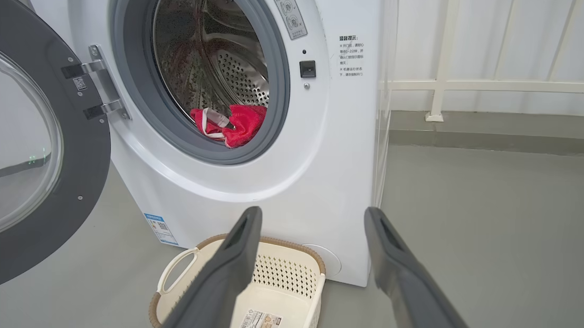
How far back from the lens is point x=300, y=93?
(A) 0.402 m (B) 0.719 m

A

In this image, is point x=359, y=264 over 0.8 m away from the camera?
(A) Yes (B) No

B

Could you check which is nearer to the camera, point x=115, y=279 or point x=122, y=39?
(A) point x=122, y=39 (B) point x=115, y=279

A

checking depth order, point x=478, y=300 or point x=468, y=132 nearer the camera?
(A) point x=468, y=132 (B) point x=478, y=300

B

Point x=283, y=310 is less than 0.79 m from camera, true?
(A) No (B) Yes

B

